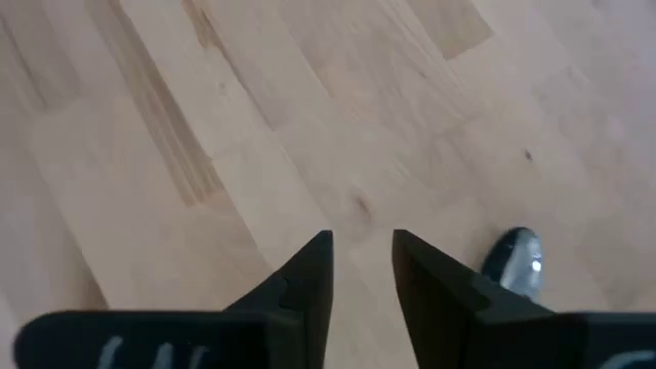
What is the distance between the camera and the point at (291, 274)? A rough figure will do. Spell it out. Seventy-two millimetres.
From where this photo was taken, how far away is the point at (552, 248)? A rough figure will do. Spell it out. Two hundred thirty millimetres.
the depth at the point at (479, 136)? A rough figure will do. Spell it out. Two hundred forty millimetres.
